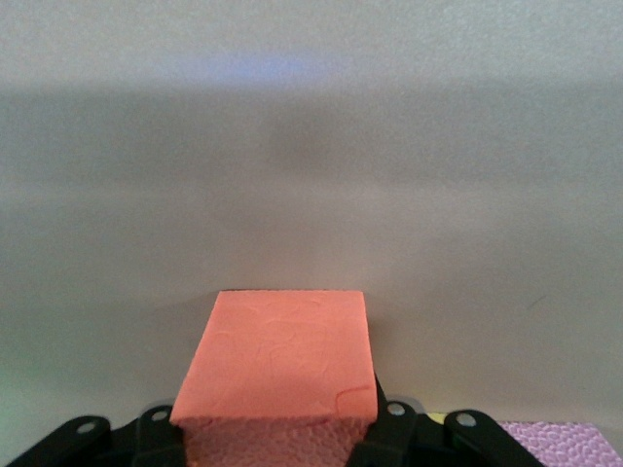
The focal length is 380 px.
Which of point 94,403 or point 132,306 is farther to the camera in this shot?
point 94,403

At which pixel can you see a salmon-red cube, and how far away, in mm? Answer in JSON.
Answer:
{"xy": [279, 372], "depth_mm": 114}

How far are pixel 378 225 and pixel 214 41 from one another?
84 mm

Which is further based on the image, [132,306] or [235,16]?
[132,306]

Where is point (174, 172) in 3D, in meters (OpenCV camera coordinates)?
(-0.051, -0.023, 0.137)

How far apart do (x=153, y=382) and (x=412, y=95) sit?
0.570 ft

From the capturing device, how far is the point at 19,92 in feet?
0.418

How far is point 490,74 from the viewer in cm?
11.9

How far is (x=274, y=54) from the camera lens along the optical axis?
0.390 ft

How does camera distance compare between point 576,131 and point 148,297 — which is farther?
point 148,297

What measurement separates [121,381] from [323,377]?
0.126 metres

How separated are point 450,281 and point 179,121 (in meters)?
0.119

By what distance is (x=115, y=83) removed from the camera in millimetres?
125

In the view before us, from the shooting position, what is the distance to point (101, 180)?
140mm

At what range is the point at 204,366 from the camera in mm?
117

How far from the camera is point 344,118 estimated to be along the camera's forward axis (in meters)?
0.127

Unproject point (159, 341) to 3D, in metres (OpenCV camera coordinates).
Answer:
(-0.071, 0.049, 0.173)

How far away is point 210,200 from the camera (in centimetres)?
14.2
